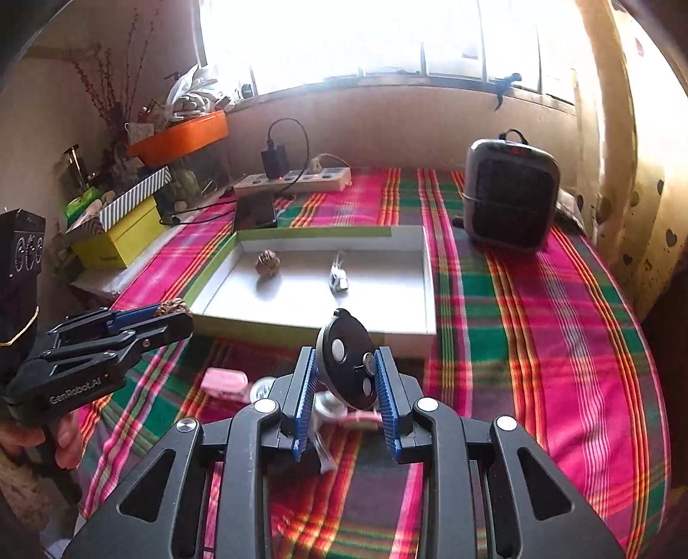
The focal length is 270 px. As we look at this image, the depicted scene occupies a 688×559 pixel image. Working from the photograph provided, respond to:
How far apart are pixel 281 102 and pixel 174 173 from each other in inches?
12.24

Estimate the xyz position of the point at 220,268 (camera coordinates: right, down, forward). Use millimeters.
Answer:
(-150, -24, 300)

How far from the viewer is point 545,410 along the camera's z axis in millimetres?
145

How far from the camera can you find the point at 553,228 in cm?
32.1

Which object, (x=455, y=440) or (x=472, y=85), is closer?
(x=455, y=440)

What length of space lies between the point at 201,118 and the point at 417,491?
720 millimetres

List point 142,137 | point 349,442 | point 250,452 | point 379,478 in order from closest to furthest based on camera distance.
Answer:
point 250,452 < point 379,478 < point 349,442 < point 142,137

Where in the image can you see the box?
[310, 329]

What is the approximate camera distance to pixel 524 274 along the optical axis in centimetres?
25.6

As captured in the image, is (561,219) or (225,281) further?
(561,219)

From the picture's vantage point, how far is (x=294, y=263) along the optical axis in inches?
12.42

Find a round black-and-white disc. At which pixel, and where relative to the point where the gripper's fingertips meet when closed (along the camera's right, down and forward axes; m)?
[347,359], offset (0.001, -0.006, -0.017)

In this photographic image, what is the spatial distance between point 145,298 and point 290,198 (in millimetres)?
312

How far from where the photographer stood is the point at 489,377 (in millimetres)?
179

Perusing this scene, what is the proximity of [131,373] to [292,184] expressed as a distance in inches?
16.73

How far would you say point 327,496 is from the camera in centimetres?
13.4

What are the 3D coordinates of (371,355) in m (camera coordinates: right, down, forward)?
(0.014, 0.032, 0.124)

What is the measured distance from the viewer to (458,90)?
0.407 m

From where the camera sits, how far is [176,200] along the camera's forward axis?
552mm
